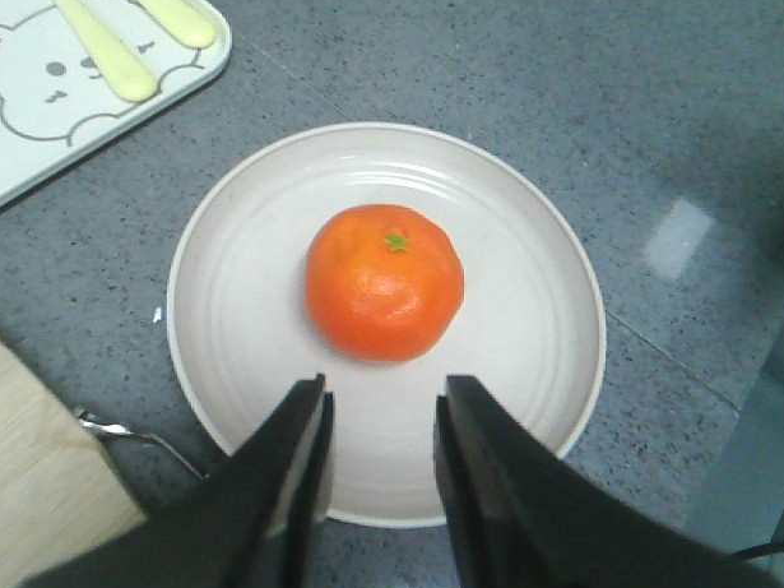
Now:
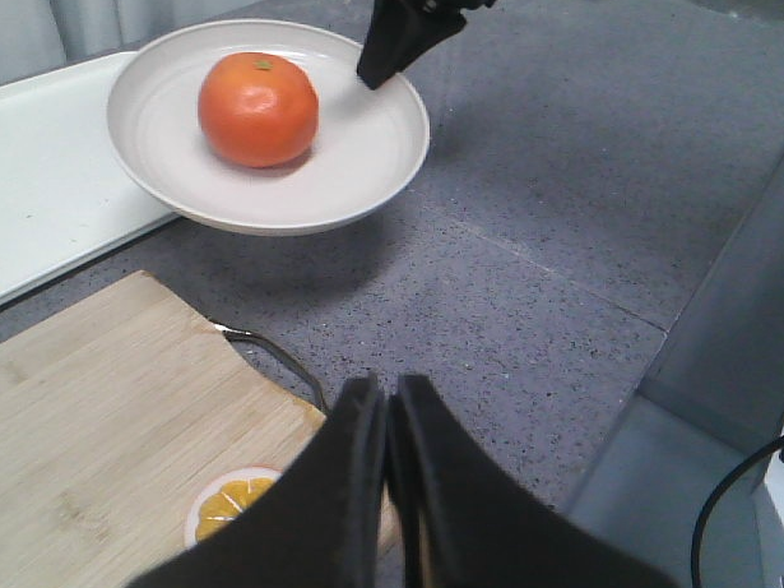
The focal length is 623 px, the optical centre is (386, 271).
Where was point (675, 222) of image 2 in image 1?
[758, 211]
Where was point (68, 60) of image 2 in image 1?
out of view
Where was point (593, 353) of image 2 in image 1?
[638, 452]
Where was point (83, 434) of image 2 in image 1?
out of view
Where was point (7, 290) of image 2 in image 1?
out of view
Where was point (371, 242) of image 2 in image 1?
hidden
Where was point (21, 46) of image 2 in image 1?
out of view
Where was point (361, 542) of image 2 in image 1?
on the gripper
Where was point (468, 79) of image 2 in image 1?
out of view
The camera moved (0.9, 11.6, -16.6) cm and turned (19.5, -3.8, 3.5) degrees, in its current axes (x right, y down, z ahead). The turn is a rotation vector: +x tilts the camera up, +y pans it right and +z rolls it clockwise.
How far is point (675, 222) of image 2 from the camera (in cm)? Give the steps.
In image 1: (758, 211)
Lens distortion: small
Corrected for the turn = (758, 211) rotated by (-19.5, 3.8, -3.5) degrees = (827, 402)
Disparity in y = 402 - 222 = 180 px
Pixels from centre = 402 - 271 = 131 px
Depth = (focal length · move down - pixels from centre · move ahead) / disparity = (623 · 11.6 - 131 · (-16.6)) / 180 = (7226.8 - (-2174.6)) / 180 = 9401.4 / 180 = 52.2 cm
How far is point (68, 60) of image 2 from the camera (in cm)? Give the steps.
In image 1: out of view, so can't triangulate
Depth ≈ 68.0 cm
